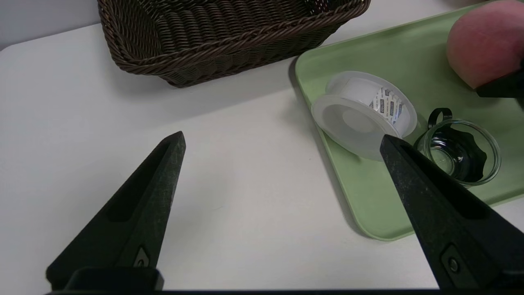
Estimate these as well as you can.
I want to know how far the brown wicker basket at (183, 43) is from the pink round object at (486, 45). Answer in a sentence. The Euclidean distance from the brown wicker basket at (183, 43) to the pink round object at (486, 45) measures 38 cm.
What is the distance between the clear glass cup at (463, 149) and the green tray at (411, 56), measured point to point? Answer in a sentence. The distance from the clear glass cup at (463, 149) to the green tray at (411, 56) is 15 cm.
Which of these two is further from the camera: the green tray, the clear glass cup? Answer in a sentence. Of the pair the green tray and the clear glass cup, the one farther out is the green tray.
